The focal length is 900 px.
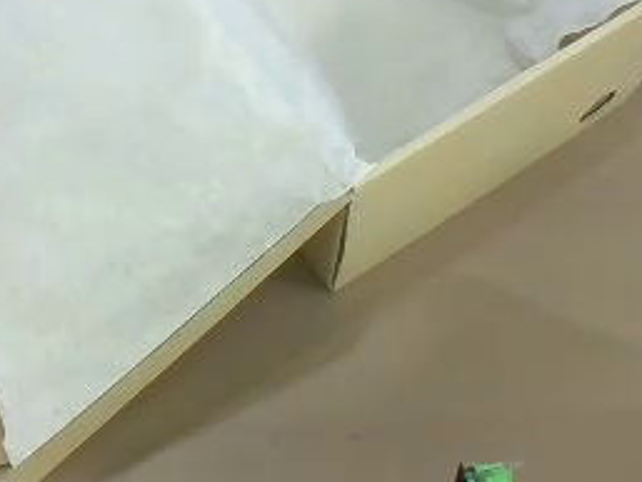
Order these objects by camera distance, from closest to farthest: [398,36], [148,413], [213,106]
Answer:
1. [213,106]
2. [148,413]
3. [398,36]

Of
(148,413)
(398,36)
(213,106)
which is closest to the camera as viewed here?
(213,106)

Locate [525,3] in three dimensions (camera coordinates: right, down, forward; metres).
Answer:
(0.123, -0.139, 0.516)

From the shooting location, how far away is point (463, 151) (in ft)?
1.26

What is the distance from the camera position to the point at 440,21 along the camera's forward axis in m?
0.52

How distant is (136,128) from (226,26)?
0.193ft

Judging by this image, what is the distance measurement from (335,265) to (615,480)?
17.4 cm

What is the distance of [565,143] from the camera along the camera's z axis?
1.604 ft

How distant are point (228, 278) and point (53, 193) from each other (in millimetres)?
106

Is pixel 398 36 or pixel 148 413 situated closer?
pixel 148 413

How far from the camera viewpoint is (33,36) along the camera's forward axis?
1.330 ft

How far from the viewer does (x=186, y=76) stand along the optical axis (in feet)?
1.22

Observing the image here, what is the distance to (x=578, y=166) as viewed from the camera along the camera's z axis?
485 millimetres

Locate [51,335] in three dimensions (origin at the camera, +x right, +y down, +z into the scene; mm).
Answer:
(-122, 43, 397)

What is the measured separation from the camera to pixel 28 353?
15.92 inches

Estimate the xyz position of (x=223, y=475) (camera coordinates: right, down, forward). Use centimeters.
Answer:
(-4.5, 11.0, 41.4)

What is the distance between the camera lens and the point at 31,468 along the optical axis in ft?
1.25

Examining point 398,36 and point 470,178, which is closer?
point 470,178

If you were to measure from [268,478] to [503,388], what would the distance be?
0.12 meters

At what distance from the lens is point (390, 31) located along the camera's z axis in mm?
513

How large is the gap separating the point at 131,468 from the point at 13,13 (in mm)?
226

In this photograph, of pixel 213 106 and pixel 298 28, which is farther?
pixel 298 28
